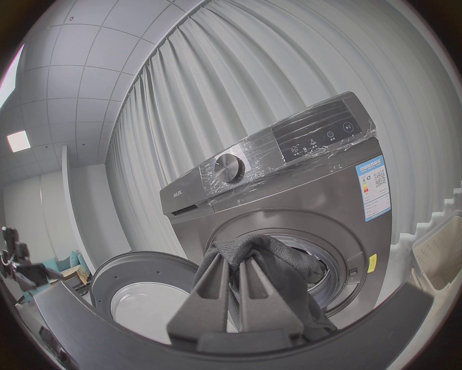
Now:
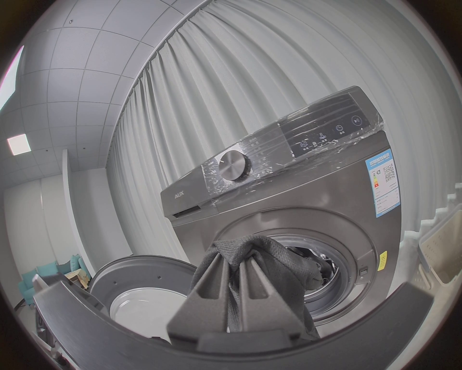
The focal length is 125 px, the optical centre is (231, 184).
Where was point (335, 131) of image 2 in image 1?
[326, 137]
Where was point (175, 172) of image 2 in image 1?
[174, 171]
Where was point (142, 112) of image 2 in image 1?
[142, 110]
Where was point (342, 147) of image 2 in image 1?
[332, 153]
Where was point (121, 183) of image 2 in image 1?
[121, 180]
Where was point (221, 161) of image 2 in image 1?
[217, 163]
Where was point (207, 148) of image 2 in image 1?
[206, 147]
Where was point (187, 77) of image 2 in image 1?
[187, 75]
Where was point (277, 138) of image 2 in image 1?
[270, 143]
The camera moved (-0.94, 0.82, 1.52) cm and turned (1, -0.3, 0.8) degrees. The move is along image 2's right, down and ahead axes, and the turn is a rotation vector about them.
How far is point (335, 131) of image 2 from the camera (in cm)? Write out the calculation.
Match in image 1: (326, 137)
Lens distortion: too large to triangulate
Depth by eye ~ 15.9 cm
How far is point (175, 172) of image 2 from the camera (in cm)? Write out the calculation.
Match in image 1: (174, 171)
Lens distortion: small
With the camera's turn undone = (174, 171) rotated by (-1, 0.3, -0.8) degrees = (175, 174)
Shift in y = 174 - 172 = 2 px, too small to triangulate
Depth by eye ~ 111.2 cm
